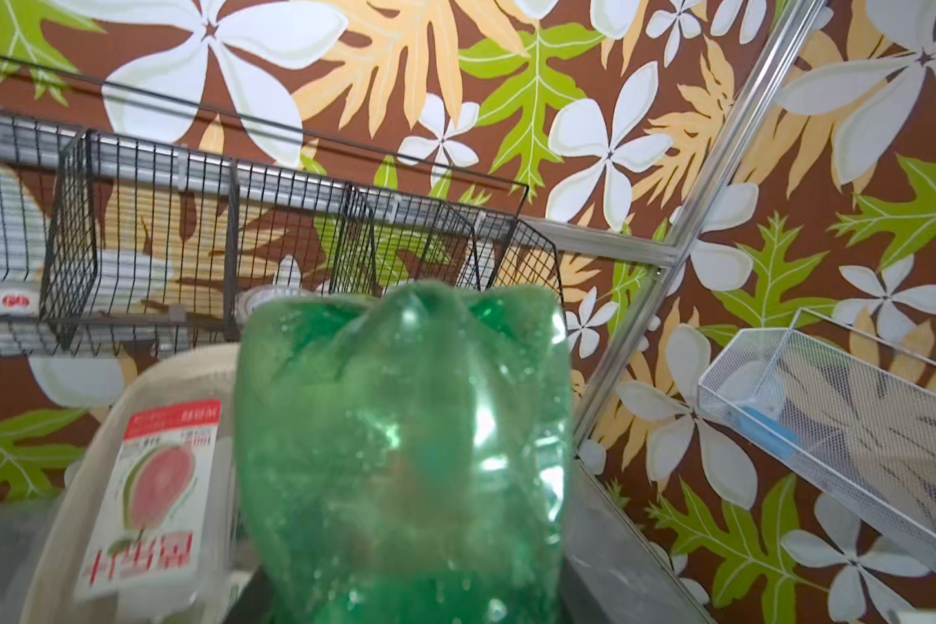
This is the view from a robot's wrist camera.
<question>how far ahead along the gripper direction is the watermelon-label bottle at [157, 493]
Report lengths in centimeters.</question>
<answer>9</answer>
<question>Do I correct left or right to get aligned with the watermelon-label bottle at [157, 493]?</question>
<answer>left</answer>
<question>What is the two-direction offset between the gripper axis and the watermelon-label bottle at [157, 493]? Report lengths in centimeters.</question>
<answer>left: 13 / down: 10</answer>
